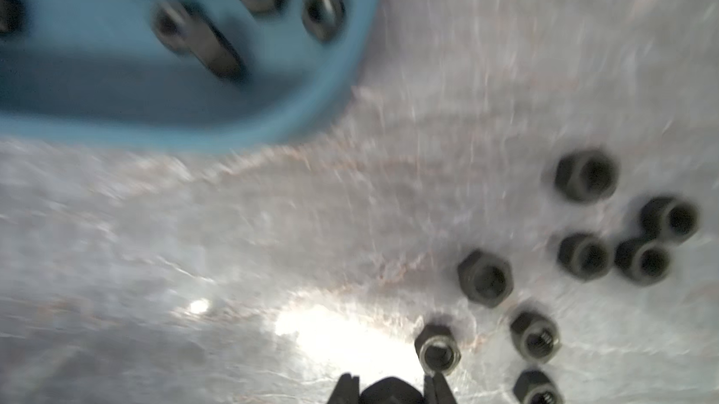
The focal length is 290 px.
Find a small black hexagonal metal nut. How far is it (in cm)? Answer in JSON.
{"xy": [669, 217], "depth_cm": 14.7}
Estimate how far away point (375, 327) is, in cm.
15.4
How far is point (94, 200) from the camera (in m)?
0.143
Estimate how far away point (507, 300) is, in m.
0.155
